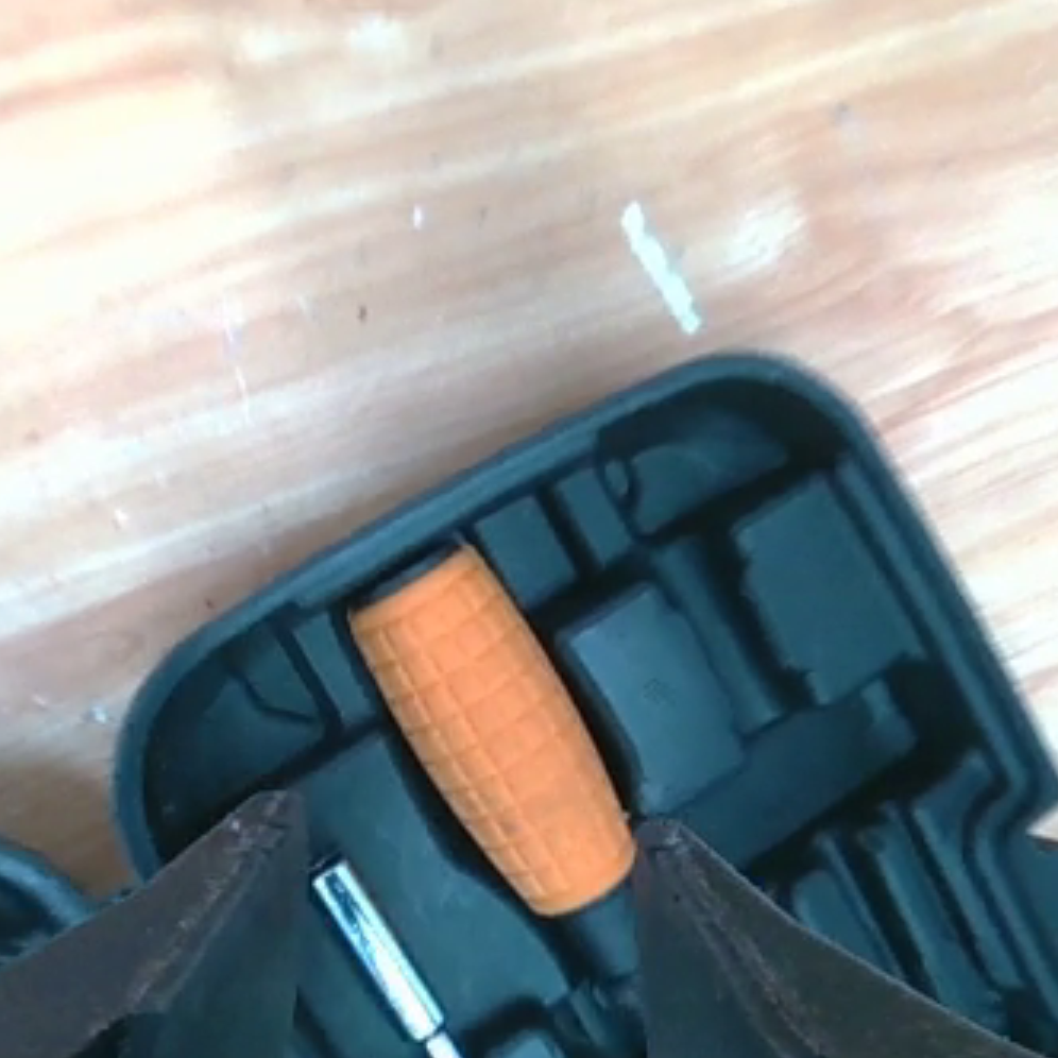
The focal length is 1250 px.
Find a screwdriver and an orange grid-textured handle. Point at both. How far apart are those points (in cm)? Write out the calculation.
Screwdriver: pixel (336, 887), depth ≈ 20.7 cm
Orange grid-textured handle: pixel (470, 686), depth ≈ 20.0 cm
Gap across the image ≈ 4.0 cm
Depth gap = 20.7 − 20.0 = 0.7 cm
Distance = √(gap across the image² + depth gap²) = √(4.0² + 0.7²) = 4.1 cm
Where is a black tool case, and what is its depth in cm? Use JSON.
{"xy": [718, 559], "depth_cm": 22.0}
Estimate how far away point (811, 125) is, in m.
0.24
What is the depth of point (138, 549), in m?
0.21
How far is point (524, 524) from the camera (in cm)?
21.4
